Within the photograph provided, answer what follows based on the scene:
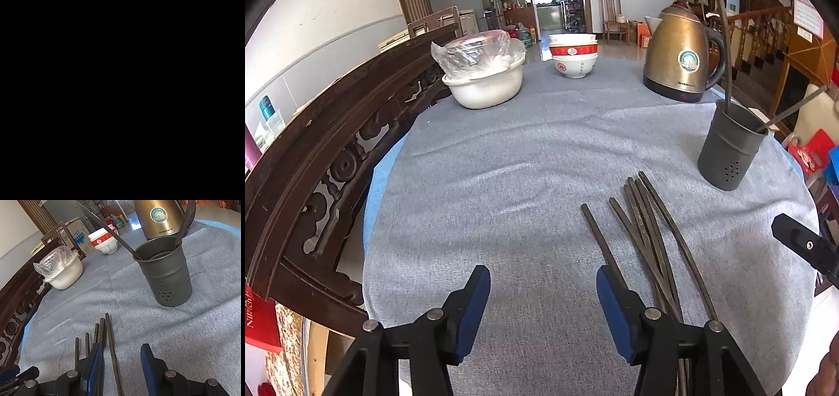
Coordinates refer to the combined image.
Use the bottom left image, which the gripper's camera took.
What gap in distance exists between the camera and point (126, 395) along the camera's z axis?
0.162 m

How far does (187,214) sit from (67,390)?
193mm

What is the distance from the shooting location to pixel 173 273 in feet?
0.637

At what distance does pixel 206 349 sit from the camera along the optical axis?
0.507ft

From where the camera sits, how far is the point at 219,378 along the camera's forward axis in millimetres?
120

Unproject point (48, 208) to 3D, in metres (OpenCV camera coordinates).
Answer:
(-1.503, -1.920, 2.300)

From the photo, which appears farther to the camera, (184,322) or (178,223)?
(178,223)

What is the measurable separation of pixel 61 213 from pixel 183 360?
3173mm

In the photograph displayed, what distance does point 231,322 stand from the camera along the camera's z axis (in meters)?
0.157

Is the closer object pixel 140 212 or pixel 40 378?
pixel 40 378

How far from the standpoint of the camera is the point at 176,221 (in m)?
0.369

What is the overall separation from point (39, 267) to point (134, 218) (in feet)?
13.677

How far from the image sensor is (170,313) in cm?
22.7

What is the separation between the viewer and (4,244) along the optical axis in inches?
53.83

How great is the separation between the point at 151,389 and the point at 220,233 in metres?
0.437

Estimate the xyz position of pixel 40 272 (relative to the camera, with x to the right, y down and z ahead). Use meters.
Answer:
(-0.326, -0.108, 0.516)

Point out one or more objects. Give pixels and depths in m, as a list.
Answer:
- holder (166, 275): 0.196 m

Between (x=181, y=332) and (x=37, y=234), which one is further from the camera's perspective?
(x=37, y=234)
